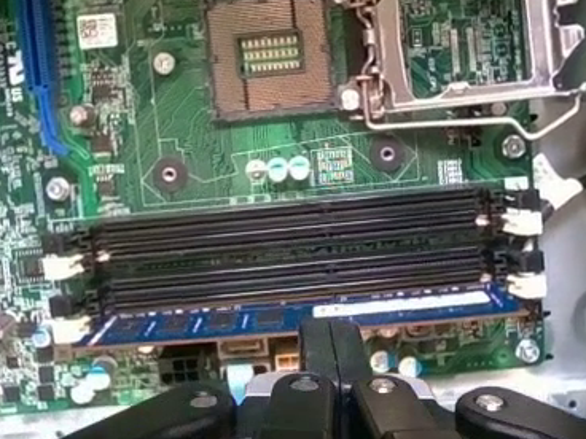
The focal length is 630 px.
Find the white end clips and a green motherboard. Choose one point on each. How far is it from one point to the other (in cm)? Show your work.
White end clips: pixel (526, 287), depth: about 20.0 cm
Green motherboard: pixel (158, 140), depth: about 21.6 cm
Gap across the image: about 12.9 cm
Depth gap = 21.6 - 20.0 = 1.6 cm
Total distance = sqrt(gap across the image^2 + depth gap^2) = sqrt(12.9^2 + 1.6^2) = 13.0 cm
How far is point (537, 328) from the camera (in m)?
0.220
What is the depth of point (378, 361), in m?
0.211
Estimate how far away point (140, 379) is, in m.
0.221
